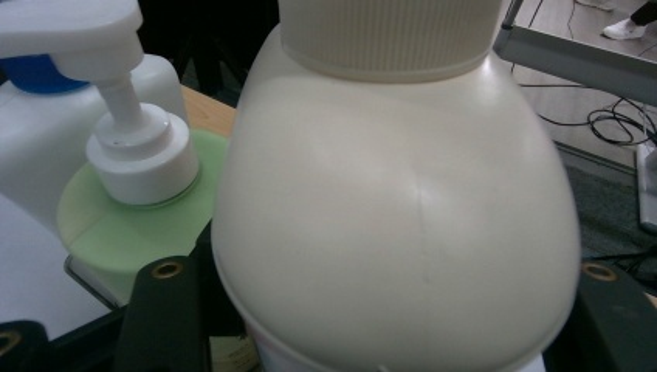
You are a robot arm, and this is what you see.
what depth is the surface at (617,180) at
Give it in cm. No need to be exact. 134 cm
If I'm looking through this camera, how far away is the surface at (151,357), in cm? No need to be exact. 6 cm
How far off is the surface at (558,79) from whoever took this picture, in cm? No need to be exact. 181 cm
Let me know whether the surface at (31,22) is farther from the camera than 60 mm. yep
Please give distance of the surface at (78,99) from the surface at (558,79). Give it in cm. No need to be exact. 221 cm
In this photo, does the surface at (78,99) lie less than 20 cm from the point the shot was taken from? yep
